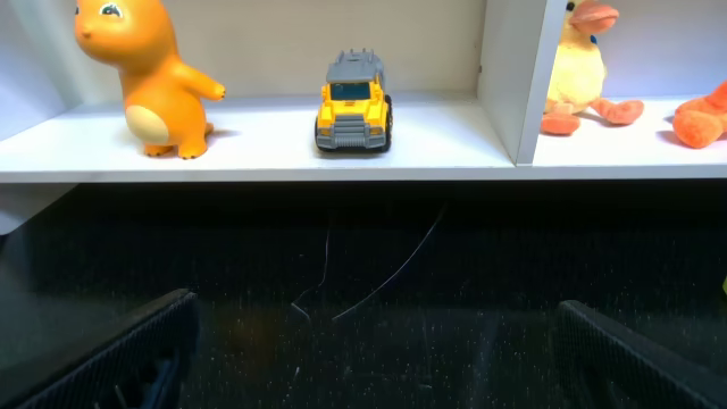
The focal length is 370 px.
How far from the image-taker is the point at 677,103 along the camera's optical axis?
37.7cm

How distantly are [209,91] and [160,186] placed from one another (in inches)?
8.86

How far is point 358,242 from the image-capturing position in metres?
0.364

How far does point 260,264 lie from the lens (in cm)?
34.5

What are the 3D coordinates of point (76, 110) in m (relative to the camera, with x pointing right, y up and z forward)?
(-0.372, 0.126, 0.486)

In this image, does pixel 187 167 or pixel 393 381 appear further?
pixel 187 167

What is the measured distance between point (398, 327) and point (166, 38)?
287mm

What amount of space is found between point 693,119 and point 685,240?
0.120m

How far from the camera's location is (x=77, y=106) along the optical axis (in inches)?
19.86

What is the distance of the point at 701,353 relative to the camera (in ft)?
0.797

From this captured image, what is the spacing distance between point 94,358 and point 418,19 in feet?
1.431

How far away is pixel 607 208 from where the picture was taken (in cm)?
38.1

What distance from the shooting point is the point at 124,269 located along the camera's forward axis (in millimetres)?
353

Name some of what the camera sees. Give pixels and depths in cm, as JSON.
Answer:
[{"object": "mat", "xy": [375, 273], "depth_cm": 32.7}, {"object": "divider wall", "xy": [506, 80], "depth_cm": 31.3}]

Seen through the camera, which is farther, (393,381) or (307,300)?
(307,300)

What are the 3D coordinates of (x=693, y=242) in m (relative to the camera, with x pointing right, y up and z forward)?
(0.306, -0.034, 0.330)

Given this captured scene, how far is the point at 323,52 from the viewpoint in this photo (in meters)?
0.443

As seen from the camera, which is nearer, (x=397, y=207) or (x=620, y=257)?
(x=620, y=257)
